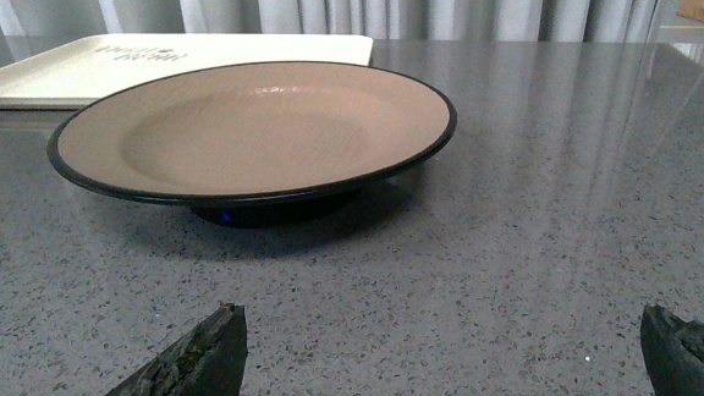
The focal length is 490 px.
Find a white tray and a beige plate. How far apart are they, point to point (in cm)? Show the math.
White tray: at (91, 69), depth ≈ 57.7 cm
Beige plate: at (246, 133), depth ≈ 33.5 cm
Offset across the image ≈ 28.4 cm
Depth offset = 57.7 - 33.5 = 24.2 cm
Distance = sqrt(offset across the image^2 + depth offset^2) = sqrt(28.4^2 + 24.2^2) = 37.3 cm
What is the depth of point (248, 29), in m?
0.740
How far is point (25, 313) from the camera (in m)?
0.209
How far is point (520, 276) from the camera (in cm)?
23.0
